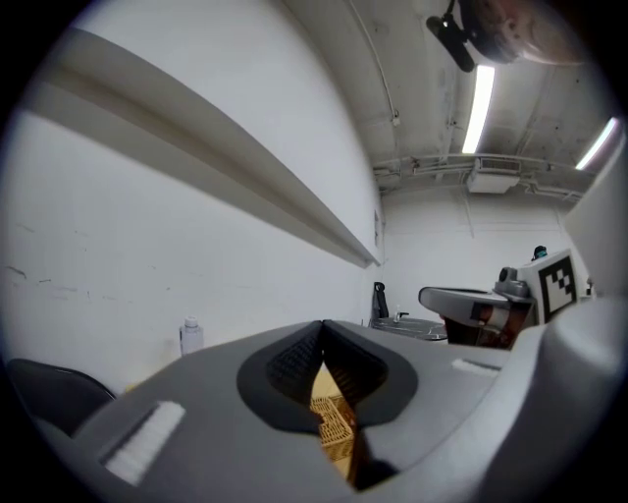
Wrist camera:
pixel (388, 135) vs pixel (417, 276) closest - Pixel (388, 135).
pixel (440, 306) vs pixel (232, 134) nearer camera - Pixel (440, 306).
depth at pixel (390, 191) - 2.9 meters.
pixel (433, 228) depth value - 2.4 meters.
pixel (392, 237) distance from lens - 2.7 meters.
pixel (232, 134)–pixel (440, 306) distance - 0.6 meters.
